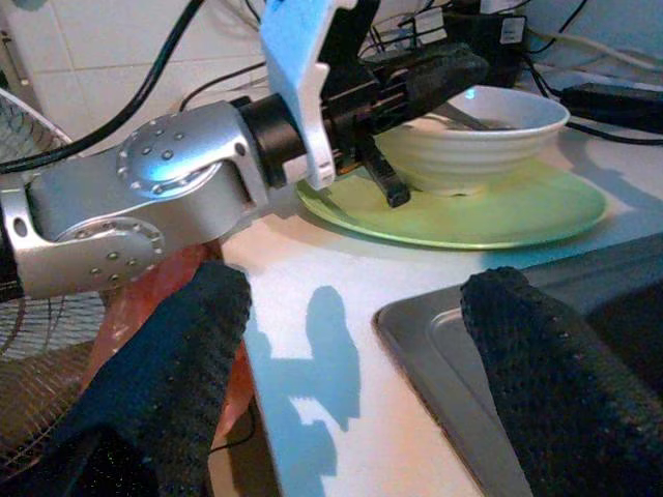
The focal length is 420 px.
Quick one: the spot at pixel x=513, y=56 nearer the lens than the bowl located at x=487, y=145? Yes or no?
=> no
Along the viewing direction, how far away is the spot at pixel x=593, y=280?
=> 0.242 m
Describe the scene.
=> A silver and black robot arm reaches across a white counter towards a white bowl on a green plate. A dark sink is at the right, with cables along the back wall and a wire fan guard at the left. Two dark, textured gripper fingers show in the foreground.
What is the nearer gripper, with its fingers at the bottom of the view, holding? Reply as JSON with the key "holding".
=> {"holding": null}
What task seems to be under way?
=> Handling dishes beside a sink
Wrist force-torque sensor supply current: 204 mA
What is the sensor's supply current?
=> The supply current reads 204 mA.
